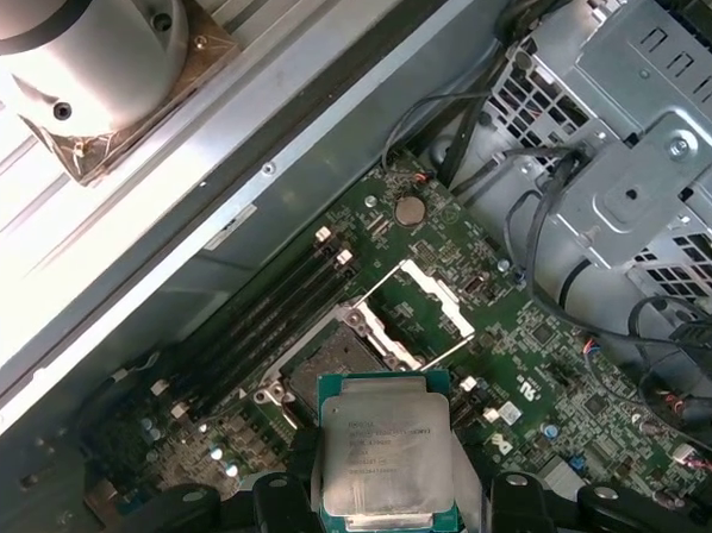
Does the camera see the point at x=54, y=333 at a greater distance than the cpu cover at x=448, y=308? no
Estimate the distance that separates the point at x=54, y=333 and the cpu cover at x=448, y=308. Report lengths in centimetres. approximately 22.8 cm
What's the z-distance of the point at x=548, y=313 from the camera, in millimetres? approximately 320 mm
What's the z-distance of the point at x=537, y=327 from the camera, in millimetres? approximately 319 mm
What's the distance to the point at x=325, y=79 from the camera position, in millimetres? approximately 180 mm
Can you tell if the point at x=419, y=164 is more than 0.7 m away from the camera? no
